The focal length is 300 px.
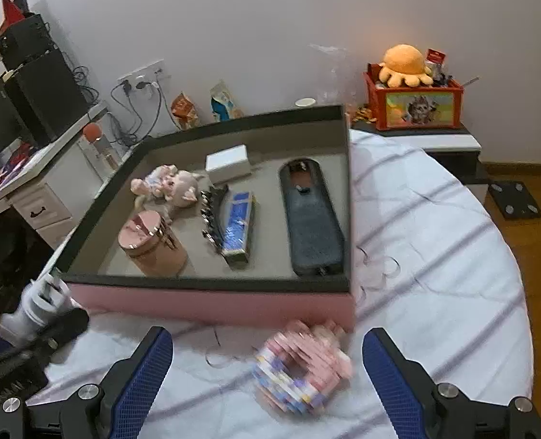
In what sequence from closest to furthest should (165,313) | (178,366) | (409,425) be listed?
(409,425)
(178,366)
(165,313)

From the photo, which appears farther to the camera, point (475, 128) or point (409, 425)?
point (475, 128)

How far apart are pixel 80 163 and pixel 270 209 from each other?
1.095 m

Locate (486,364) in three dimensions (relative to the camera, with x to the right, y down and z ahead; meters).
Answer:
(0.142, 0.089, 0.137)

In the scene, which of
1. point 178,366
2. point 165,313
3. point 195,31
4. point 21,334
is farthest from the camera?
point 195,31

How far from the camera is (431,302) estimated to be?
183 mm

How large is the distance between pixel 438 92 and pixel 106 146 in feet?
4.083

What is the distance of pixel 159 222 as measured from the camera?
23.7 cm

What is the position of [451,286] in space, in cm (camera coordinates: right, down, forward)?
(13.5, 4.6, 18.6)

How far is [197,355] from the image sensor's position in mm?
201

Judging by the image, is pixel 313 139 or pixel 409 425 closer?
pixel 409 425

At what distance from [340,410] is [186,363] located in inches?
4.66

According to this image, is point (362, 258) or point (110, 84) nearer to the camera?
point (362, 258)

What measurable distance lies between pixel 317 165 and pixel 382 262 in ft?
0.426

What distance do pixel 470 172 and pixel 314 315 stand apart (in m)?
0.997

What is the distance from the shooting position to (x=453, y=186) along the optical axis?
25.7 cm

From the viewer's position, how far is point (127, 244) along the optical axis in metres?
0.230

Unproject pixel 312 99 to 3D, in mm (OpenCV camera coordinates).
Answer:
(168, -490, 1123)

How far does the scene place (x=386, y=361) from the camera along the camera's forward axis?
0.282ft

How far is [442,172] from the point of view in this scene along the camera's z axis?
0.275 metres

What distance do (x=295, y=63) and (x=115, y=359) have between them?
44.04 inches

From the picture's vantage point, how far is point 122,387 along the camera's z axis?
68 millimetres

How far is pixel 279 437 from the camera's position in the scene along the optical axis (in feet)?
0.473
